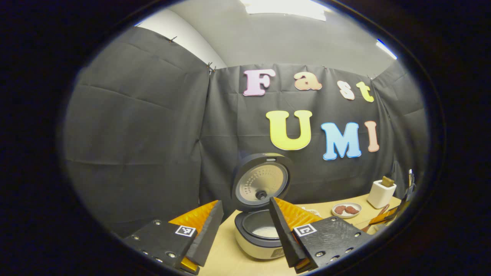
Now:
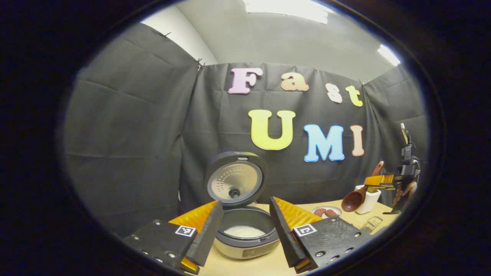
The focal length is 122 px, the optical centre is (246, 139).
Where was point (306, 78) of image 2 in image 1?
[318, 76]
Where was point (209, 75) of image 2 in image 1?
[222, 78]
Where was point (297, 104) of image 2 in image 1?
[312, 103]
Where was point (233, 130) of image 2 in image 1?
[252, 132]
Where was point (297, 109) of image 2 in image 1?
[313, 108]
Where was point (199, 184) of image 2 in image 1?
[220, 188]
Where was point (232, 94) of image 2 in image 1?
[248, 96]
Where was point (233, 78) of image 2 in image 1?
[247, 81]
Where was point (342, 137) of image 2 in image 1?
[358, 133]
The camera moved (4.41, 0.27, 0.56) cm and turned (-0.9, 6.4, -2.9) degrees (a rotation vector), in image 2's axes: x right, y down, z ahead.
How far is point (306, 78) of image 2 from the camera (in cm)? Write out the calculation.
In image 1: (318, 76)
Lens distortion: too large to triangulate
Depth by eye ≈ 94.6 cm
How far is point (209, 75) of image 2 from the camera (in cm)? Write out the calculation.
In image 1: (222, 78)
Lens distortion: too large to triangulate
Depth by eye ≈ 104.2 cm
